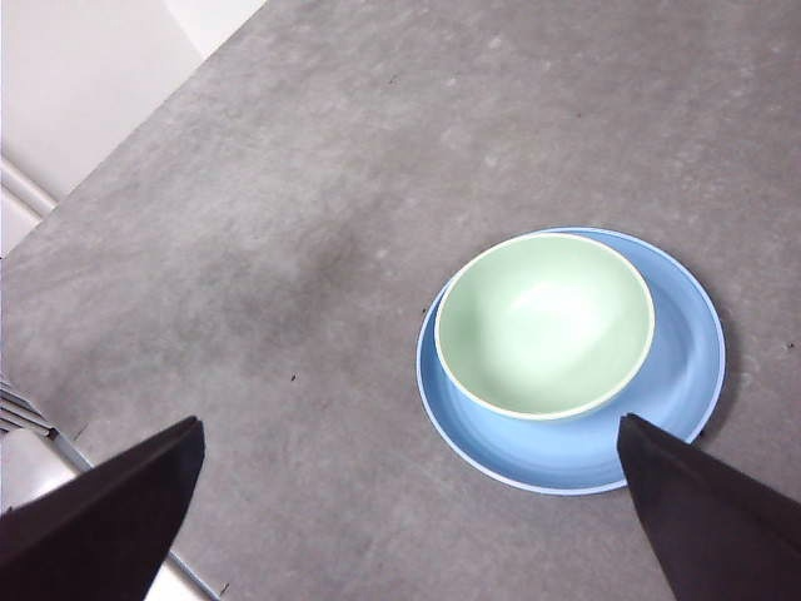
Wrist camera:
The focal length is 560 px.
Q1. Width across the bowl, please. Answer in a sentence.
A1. From the image, the width of the bowl is estimated at 14.0 cm.

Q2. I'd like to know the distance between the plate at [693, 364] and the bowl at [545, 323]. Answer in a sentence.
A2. Measured point to point, the plate and the bowl are 10.3 cm apart.

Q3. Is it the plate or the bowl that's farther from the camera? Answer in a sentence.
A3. Of the plate and the bowl, the more distant from the viewpoint is the bowl.

